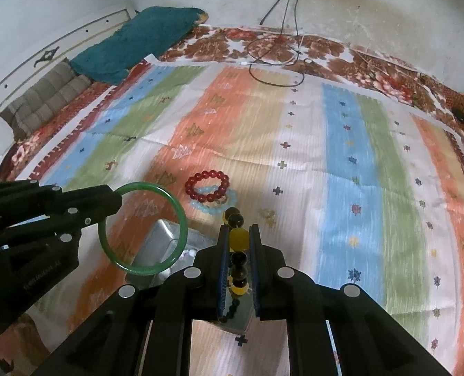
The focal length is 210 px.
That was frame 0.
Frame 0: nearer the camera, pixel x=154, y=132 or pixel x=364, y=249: pixel x=364, y=249
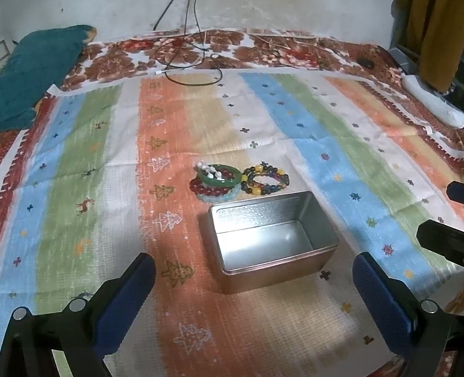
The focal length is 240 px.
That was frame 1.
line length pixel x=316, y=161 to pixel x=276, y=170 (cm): 9.5
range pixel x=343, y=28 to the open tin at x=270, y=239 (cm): 126.8
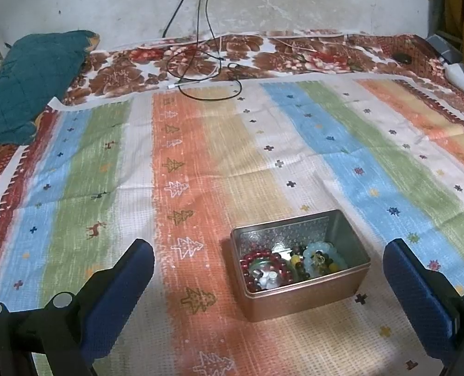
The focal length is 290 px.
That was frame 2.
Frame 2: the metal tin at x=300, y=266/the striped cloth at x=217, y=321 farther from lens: metal tin
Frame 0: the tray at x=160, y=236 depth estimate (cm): 25.1
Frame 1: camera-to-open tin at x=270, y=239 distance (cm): 33.3
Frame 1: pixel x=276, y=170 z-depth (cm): 43.6
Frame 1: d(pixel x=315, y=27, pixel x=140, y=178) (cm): 115.5
